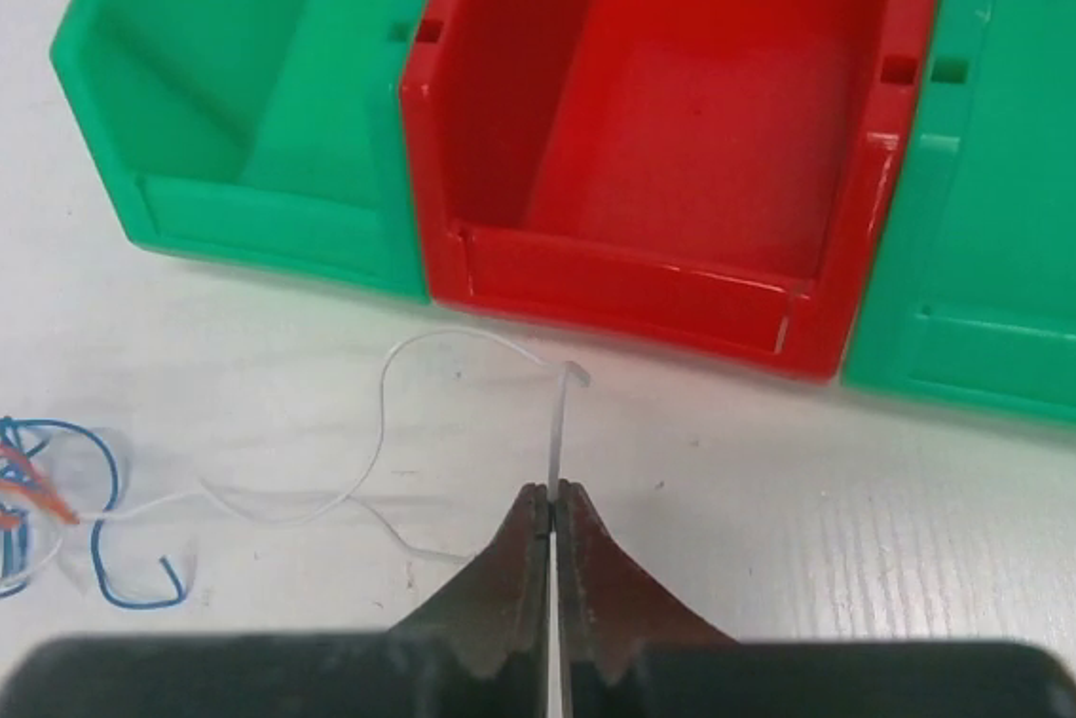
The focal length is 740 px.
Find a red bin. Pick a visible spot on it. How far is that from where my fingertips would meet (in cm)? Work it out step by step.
Where the fingertips would meet: pixel (553, 500), depth ≈ 14.9 cm
Red bin: pixel (657, 135), depth ≈ 24.7 cm
Ahead = object depth - fingertip depth = 24.7 - 14.9 = 9.8 cm
Right of the fingertips ≈ 3.4 cm
Down from the fingertips ≈ -11.0 cm
Total distance = sqrt(ahead^2 + right^2 + down^2) = sqrt(9.8^2 + 3.4^2 + (-11.0)^2) = 15.1 cm
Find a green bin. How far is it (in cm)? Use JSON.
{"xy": [230, 75], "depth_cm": 27.1}
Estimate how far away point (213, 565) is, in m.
0.256
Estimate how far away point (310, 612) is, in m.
0.244
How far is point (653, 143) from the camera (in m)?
0.247
